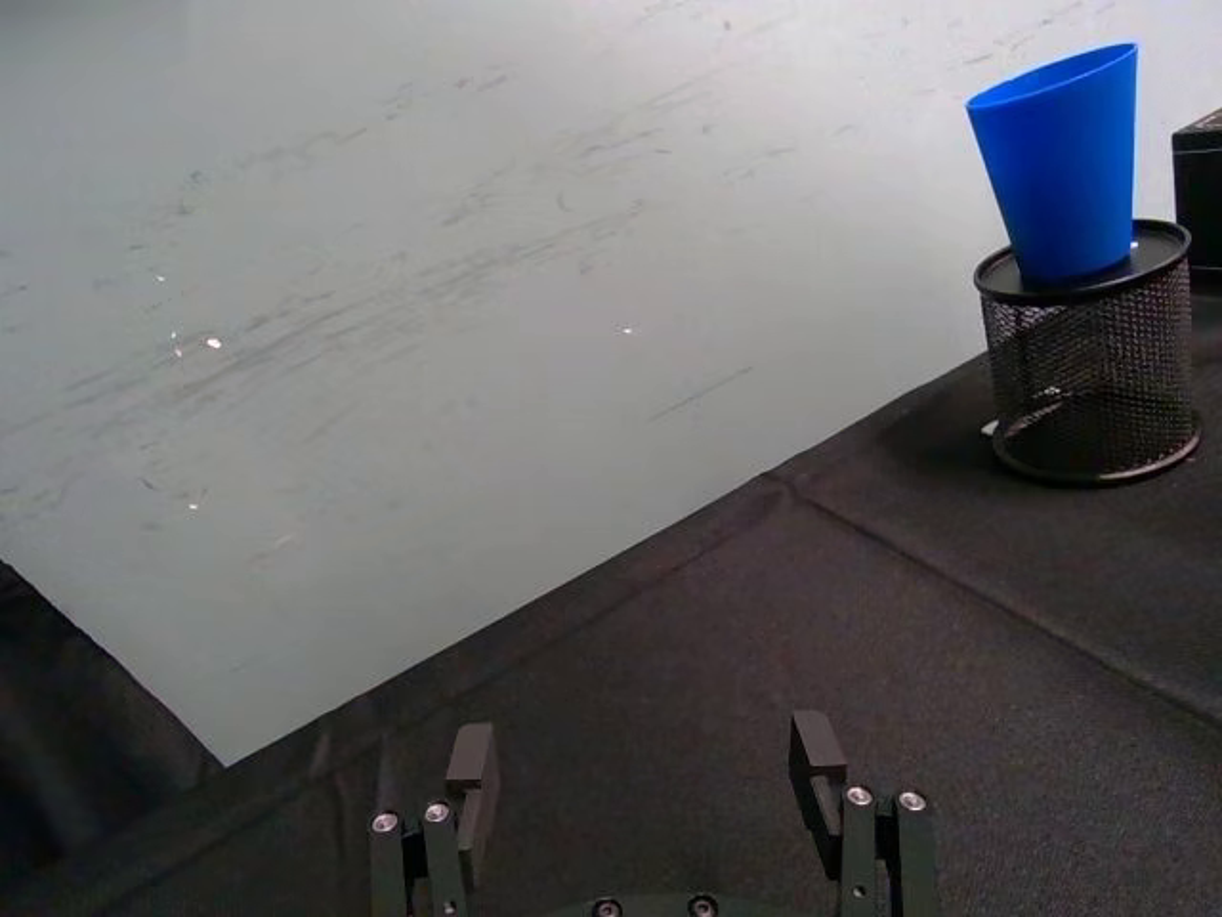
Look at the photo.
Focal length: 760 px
The real-world distance between the blue cup seen at x=1060, y=161 and the holder seen at x=1089, y=362 is approximately 9 cm.
The longest visible dimension of the blue cup seen at x=1060, y=161 is 10 cm.
